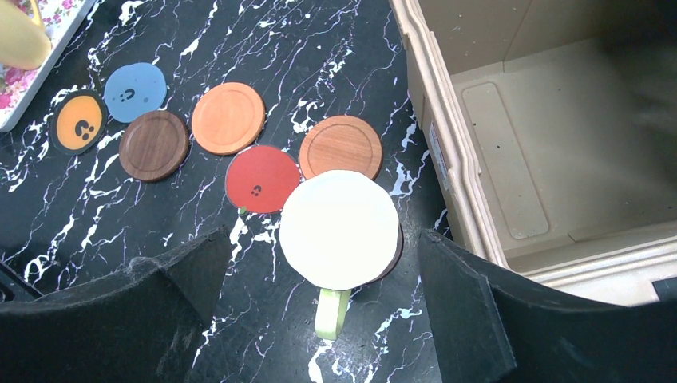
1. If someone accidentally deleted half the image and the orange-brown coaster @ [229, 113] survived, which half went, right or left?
right
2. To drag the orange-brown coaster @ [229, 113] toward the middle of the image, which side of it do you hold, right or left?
right
